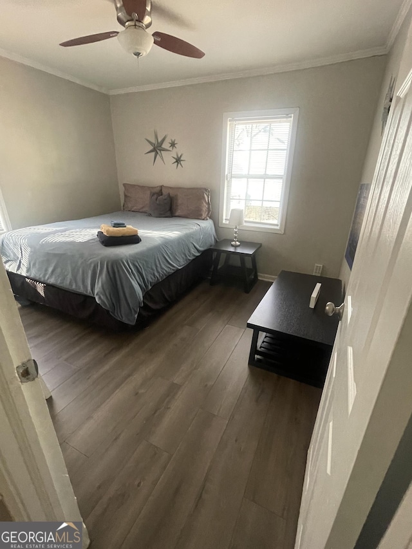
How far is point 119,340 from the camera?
2086 millimetres

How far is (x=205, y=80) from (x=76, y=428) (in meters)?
3.70

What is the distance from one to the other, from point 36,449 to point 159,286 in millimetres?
1802

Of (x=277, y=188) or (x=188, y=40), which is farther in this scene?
(x=277, y=188)

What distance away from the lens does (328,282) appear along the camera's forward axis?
230 centimetres

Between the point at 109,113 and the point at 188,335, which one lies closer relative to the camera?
the point at 188,335

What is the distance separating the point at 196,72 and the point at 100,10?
1307 mm

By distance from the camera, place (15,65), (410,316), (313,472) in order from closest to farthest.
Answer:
(410,316)
(313,472)
(15,65)

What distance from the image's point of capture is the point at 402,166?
44 centimetres

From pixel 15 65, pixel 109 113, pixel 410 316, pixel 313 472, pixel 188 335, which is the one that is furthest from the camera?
pixel 109 113

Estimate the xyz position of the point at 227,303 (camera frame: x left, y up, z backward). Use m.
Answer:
(-0.24, -0.33, -2.73)

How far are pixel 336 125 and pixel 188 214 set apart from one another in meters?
1.95

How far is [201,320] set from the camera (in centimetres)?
240

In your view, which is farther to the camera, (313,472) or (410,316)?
(313,472)

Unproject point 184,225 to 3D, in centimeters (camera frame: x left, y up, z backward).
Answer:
(27, 60, -297)

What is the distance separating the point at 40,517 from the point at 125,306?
1.36 m

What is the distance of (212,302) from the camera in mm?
2742

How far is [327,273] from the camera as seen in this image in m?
3.03

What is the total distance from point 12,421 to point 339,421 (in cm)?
75

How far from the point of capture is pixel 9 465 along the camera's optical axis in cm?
58

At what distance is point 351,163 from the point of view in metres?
2.58

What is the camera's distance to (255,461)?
1.22m

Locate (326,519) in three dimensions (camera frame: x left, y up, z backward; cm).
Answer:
(-22, -46, -45)
